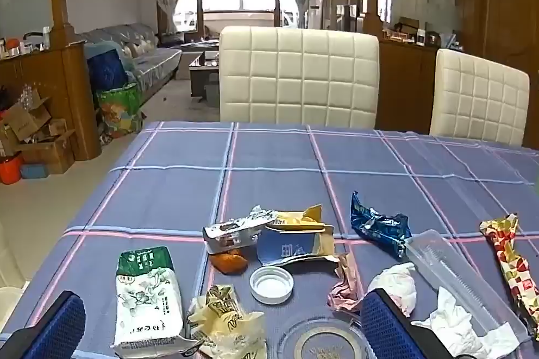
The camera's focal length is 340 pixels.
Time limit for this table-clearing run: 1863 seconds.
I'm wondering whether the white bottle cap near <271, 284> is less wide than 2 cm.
no

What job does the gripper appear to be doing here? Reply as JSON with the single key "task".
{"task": "clearing litter and used packaging off a table"}

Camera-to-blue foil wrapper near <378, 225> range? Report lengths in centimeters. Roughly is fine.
Depth: 33 cm.

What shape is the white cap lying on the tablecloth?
The white cap is round.

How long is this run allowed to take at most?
The run may take at most 1863 seconds.

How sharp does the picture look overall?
Somewhat soft and slightly grainy

